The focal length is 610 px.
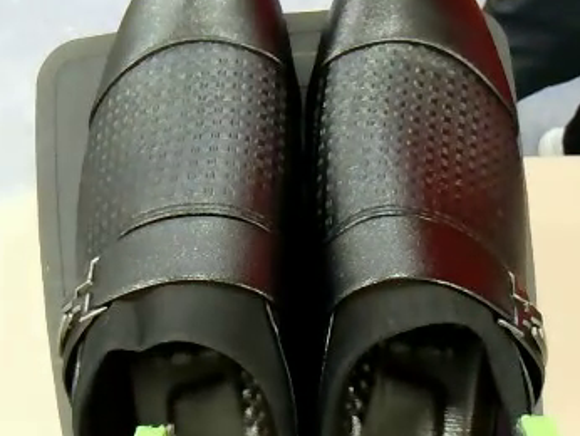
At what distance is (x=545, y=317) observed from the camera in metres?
0.330

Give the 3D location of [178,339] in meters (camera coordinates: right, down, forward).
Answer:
(-0.027, 0.029, 0.142)

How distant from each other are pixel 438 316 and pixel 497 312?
0.017m

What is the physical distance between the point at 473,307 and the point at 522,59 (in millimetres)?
702

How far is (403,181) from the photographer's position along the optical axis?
0.561ft

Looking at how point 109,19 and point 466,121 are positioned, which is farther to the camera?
point 109,19

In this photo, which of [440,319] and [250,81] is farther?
[250,81]

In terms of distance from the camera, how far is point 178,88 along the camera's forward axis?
0.187m

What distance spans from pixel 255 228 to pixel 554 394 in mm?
238

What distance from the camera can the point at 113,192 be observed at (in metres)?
0.177

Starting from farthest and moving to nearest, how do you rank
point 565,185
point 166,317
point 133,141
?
point 565,185 → point 133,141 → point 166,317

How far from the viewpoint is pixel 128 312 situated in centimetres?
14.6

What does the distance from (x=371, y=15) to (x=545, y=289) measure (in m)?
0.214

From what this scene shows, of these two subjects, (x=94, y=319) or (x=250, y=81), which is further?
(x=250, y=81)

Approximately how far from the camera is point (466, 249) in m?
0.160

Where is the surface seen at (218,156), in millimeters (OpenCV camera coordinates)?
(-21, -18, 176)

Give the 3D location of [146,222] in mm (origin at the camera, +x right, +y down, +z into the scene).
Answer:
(-40, 1, 166)

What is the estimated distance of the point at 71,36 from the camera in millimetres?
1532

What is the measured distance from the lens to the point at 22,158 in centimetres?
142.3

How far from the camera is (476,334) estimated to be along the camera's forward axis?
0.492 ft

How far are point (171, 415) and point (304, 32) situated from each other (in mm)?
176

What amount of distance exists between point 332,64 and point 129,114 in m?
0.069

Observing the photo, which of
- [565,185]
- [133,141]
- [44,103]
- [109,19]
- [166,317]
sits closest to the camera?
[166,317]
